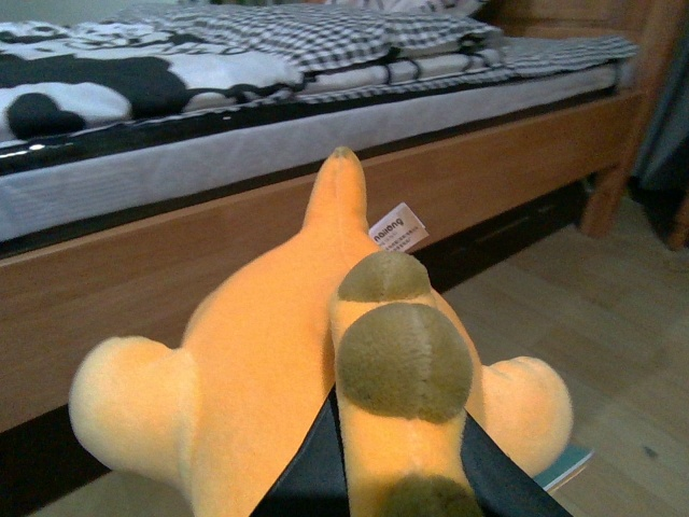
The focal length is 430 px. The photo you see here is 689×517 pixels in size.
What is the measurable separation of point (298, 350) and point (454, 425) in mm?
66

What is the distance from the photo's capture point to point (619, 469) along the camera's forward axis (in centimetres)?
66.2

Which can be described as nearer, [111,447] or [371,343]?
[371,343]

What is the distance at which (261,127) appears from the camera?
1.596 ft

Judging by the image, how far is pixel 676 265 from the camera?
1247 mm

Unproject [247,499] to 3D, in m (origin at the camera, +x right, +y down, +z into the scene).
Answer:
(-0.025, 0.060, 0.107)

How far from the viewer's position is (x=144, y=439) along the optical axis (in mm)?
135

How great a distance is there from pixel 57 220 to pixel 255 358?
1.166 ft

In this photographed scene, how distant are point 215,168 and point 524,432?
1.374 feet

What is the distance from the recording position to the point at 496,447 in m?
0.069

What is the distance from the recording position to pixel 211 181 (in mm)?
473

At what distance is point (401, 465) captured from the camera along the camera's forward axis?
6.1cm

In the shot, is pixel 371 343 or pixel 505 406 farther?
pixel 505 406

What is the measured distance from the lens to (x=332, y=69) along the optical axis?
0.619 meters

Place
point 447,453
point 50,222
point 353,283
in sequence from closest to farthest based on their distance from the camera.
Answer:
point 447,453 < point 353,283 < point 50,222

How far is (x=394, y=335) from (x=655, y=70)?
4.451 ft

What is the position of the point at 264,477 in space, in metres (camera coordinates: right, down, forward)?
(-0.020, 0.054, 0.107)

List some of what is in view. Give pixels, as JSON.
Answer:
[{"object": "small white sewn tag", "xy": [397, 228]}]
